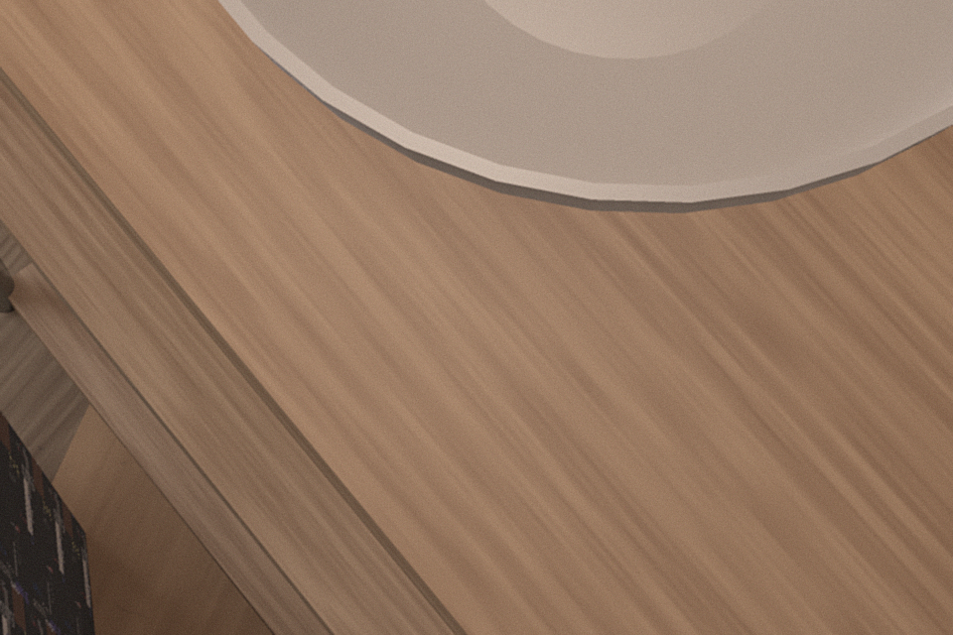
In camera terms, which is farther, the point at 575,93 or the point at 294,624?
the point at 294,624

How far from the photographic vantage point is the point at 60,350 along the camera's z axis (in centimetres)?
96.7

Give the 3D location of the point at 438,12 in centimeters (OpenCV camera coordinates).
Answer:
(-0.8, -6.1, 44.8)

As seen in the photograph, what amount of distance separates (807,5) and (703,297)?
0.065m

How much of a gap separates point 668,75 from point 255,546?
0.531 meters

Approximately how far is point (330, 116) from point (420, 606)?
25.9 centimetres

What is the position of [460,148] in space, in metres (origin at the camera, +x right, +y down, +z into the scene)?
(-0.003, -0.031, 0.409)

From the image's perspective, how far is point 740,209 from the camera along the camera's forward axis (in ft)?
1.444

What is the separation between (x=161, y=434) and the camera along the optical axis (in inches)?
37.57

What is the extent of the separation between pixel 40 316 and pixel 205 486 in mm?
108

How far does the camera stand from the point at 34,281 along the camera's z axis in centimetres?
97.7

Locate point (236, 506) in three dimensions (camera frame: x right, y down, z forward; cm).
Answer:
(-7.4, 5.8, 68.2)

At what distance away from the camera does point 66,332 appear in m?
0.969

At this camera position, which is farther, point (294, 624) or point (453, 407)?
point (294, 624)

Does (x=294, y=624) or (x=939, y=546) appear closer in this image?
(x=939, y=546)

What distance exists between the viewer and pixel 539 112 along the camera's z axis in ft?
1.430

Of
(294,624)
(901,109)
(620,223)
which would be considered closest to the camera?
(901,109)

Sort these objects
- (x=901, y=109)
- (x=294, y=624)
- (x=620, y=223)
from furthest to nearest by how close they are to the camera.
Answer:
(x=294, y=624) → (x=620, y=223) → (x=901, y=109)

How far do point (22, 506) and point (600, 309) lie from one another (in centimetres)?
41.9

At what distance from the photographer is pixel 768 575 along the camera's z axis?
416mm

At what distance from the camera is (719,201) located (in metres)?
0.376

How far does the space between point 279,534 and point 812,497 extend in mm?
288

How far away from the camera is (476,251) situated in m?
0.437
